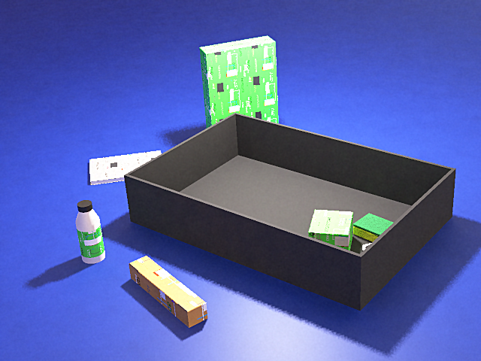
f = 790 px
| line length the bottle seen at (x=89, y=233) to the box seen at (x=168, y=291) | 0.24 meters |
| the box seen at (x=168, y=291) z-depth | 1.49 meters |
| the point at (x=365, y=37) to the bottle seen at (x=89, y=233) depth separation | 1.23 meters |
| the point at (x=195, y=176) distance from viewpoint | 1.94 meters |
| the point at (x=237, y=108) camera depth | 2.02 meters |
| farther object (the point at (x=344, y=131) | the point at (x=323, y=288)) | the point at (x=344, y=131) |
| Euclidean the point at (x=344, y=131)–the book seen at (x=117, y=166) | 0.62 meters |
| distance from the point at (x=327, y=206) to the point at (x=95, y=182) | 0.59 meters |
